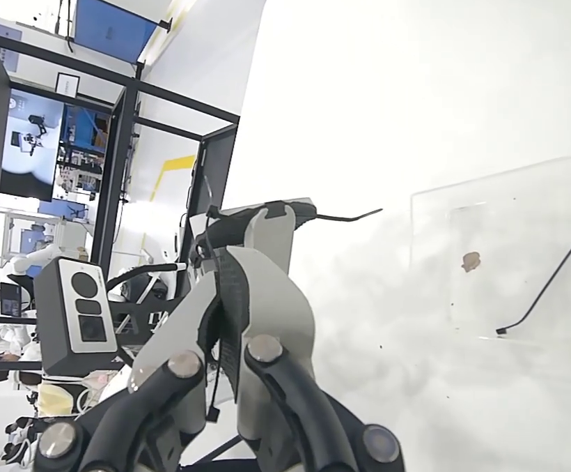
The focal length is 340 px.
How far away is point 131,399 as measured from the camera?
0.070 metres

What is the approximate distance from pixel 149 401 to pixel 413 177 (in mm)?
275

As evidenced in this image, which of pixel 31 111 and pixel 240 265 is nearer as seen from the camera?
pixel 240 265

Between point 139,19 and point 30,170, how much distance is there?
1845 mm

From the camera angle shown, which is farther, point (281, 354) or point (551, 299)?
point (551, 299)

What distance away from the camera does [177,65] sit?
2925 mm

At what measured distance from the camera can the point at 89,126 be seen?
2.977 m

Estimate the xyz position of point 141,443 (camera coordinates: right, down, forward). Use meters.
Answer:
(-0.029, 0.043, 0.063)

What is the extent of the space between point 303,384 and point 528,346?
0.198m

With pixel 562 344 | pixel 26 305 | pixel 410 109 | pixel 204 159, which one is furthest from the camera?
pixel 26 305

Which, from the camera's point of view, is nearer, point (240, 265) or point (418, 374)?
point (240, 265)

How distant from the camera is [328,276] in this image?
0.353 metres

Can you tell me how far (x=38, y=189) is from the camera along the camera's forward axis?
10.393ft

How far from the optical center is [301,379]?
0.252 ft

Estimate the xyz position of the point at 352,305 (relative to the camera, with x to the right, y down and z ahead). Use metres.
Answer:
(0.060, 0.067, 0.323)

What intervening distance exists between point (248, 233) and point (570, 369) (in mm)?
193

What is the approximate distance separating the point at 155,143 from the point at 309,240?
2974mm

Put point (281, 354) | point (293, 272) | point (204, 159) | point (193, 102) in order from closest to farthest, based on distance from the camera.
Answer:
point (281, 354), point (293, 272), point (193, 102), point (204, 159)

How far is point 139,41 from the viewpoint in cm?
320.0

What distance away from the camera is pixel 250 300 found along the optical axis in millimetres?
93

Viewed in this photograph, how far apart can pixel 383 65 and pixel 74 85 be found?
10.187ft

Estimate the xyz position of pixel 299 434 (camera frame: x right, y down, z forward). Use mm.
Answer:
(3, 41, 69)

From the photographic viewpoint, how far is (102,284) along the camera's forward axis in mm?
194
